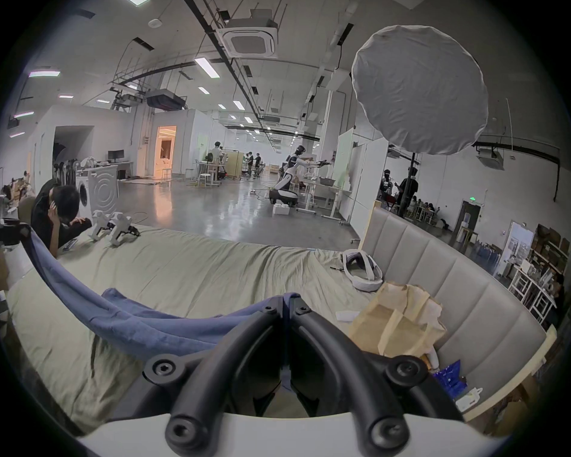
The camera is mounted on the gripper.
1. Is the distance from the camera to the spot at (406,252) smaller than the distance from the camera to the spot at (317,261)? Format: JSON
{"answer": true}
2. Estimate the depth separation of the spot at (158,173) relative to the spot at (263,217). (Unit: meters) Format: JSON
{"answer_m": 2.42}
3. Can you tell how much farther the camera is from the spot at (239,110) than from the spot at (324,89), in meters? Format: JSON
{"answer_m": 1.09}
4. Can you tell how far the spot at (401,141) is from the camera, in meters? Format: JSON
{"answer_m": 0.84}
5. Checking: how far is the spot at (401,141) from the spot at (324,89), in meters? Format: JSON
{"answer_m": 6.18}
